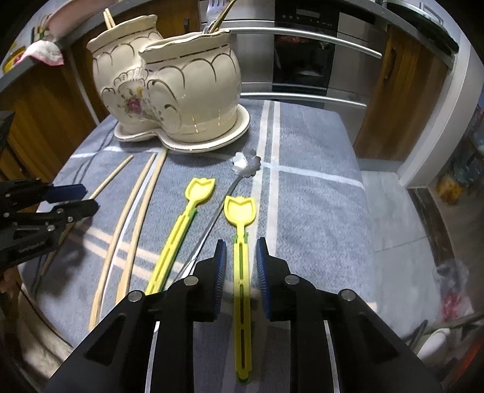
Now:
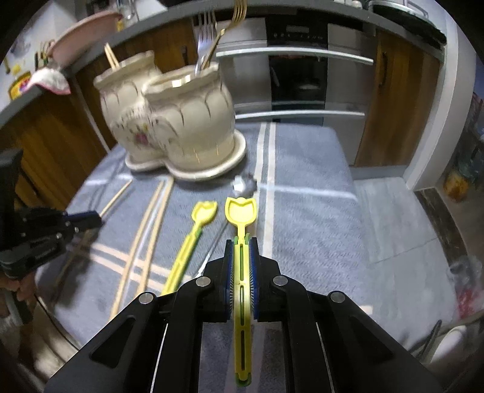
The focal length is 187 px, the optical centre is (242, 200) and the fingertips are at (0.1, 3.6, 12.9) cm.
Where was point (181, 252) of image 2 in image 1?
[172, 235]
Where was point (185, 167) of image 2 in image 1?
[181, 138]
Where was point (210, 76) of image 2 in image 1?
[220, 37]
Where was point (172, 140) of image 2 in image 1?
[169, 106]
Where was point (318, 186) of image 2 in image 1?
[325, 170]
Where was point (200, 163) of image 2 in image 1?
[199, 134]
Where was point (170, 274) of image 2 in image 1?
[159, 259]
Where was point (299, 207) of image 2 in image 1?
[306, 190]
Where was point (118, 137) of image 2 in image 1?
[108, 104]
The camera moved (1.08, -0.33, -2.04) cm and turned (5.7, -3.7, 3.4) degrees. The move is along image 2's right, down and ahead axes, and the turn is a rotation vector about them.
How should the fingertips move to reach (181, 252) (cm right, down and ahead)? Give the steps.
Match in image 1: (172, 235)
Lens distortion: small
Without the rotation = (172, 235) rotated by (-5.7, 3.7, -3.4) degrees = (187, 257)
Shift in x = 187 − 181 = 6 px, too small to triangulate
Depth ≈ 15.0 cm
Right of the camera ≈ -5.3 cm
Down from the camera ≈ 4.5 cm
Offset = (right, down, depth) − fingertips = (-5.3, 4.5, 15.0) − (0.1, 3.6, 12.9) = (-5.4, 0.9, 2.1) cm
Between the fingers? no
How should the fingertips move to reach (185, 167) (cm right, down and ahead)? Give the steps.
Match in image 1: (181, 138)
Lens distortion: small
Without the rotation = (181, 138) rotated by (-5.7, 3.7, -3.4) degrees = (193, 162)
Shift in x = 193 − 185 = 8 px, too small to triangulate
Depth ≈ 19.0 cm
Right of the camera ≈ -6.1 cm
Down from the camera ≈ -3.5 cm
Offset = (right, down, depth) − fingertips = (-6.1, -3.5, 19.0) − (0.1, 3.6, 12.9) = (-6.2, -7.1, 6.1) cm
Between the fingers? no
